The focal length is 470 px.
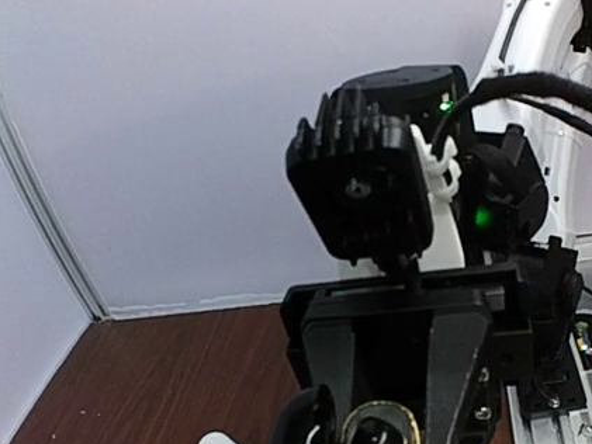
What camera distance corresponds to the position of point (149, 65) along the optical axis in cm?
63.8

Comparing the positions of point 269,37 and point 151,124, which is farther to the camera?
point 151,124

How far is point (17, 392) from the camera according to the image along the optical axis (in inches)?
26.27

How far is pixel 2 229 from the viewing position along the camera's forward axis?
720mm

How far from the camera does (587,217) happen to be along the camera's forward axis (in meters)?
0.59

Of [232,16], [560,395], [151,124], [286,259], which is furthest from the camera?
[286,259]

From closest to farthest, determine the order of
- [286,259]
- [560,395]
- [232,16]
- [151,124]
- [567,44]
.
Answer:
[567,44] → [560,395] → [232,16] → [151,124] → [286,259]

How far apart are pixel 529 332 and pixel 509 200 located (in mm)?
120

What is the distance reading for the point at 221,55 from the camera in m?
0.61

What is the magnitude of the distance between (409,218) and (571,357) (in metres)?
0.42

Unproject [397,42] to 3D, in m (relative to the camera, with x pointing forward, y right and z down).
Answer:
(0.552, 0.120, -0.225)

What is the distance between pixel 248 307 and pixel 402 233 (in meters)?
0.60

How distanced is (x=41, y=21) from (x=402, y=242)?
2.406 feet

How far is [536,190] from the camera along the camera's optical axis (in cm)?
27.4

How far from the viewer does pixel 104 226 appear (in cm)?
79.4

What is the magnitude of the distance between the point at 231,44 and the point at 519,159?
446mm

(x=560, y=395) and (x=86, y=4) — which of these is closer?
(x=560, y=395)

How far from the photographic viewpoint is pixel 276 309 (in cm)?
69.3

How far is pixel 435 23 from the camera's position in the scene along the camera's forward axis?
0.53m

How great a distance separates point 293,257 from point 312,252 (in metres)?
0.03

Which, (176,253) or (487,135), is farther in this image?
(176,253)

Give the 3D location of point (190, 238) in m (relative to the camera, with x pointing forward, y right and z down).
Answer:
(0.762, -0.172, 0.025)

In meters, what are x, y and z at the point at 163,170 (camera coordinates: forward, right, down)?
(0.714, -0.204, -0.081)
